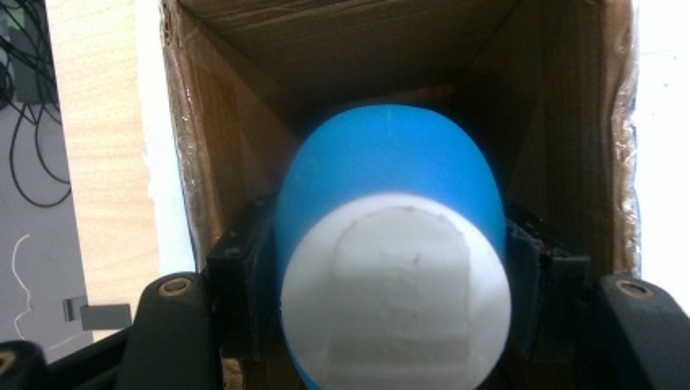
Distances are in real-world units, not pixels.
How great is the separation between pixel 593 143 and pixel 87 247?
1.194 feet

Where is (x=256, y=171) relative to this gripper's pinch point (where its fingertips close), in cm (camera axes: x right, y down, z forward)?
(-3.9, -1.5, 0.5)

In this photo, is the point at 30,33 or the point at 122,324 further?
the point at 30,33

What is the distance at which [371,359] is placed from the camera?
0.199 ft

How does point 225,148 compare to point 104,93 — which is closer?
point 225,148

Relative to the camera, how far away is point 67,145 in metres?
0.297

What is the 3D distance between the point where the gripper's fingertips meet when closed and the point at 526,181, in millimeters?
54

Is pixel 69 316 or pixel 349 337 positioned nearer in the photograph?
pixel 349 337

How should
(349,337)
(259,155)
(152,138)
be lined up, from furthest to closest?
(152,138)
(259,155)
(349,337)

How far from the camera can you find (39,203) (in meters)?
1.124

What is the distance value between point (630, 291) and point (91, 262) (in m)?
0.366

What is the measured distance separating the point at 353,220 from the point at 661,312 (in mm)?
53

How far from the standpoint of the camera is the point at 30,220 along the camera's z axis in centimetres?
113.4

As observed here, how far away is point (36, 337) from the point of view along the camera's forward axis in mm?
1157

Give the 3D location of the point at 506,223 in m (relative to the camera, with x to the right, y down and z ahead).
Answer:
(0.039, 0.007, 0.084)

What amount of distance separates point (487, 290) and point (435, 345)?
13 millimetres

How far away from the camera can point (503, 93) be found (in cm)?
13.7

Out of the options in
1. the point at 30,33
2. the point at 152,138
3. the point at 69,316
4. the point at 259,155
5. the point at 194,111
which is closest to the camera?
the point at 194,111

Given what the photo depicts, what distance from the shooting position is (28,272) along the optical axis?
114.7cm

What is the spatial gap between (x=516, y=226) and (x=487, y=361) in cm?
3.3

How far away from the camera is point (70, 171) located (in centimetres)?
30.0

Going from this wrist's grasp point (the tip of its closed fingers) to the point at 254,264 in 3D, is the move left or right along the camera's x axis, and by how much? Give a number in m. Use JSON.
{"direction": "left", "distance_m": 0.027}

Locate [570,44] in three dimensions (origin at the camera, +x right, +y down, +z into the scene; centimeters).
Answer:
(5.6, -3.8, 8.7)

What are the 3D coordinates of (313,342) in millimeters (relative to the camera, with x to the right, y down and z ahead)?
(-6, 26, 62)

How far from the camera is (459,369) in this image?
6.1 cm

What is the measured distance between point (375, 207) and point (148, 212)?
27.9 cm

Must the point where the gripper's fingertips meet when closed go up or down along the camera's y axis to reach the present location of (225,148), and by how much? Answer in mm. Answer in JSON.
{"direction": "up", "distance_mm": 21}
